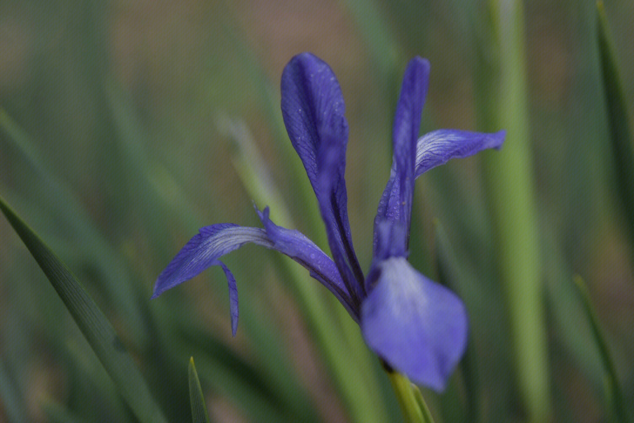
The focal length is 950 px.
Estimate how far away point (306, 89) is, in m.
0.155
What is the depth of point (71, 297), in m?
0.153
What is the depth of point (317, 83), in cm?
15.3
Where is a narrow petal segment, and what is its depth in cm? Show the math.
Pixel: (323, 151)
Endpoints: (302, 54), (357, 298)
Span in the image = sqrt((357 - 302)^2 + (298 - 54)^2) = 250 px
Real span: about 4.0 cm
Distance = focal length * real span / span in the image = 950 * 4.0 / 250 = 15.2 cm
